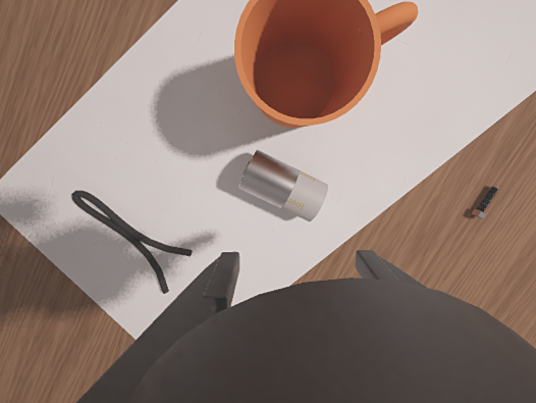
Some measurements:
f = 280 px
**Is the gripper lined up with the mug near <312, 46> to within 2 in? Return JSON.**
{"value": false}

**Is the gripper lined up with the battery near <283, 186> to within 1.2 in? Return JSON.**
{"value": true}

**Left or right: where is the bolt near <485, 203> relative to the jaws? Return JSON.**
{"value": "right"}

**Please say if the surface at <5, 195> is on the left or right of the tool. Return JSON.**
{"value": "left"}

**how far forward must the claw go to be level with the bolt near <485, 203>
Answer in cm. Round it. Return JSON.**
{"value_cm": 11}

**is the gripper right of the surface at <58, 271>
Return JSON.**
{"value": true}

